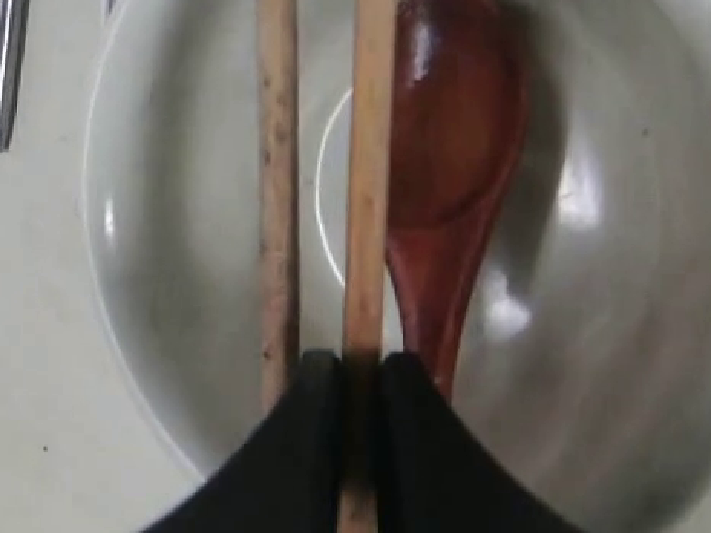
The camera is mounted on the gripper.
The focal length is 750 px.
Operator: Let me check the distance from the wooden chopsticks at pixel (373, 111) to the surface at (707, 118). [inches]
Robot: 1.8
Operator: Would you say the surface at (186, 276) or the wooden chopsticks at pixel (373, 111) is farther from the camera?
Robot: surface at (186, 276)
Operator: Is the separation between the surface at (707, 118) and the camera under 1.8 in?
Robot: No.
